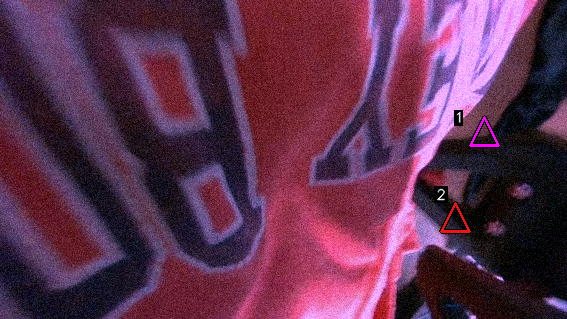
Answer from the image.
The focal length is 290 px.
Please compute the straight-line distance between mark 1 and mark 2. roughly 0.281 m
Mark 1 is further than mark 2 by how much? roughly 0.218 m
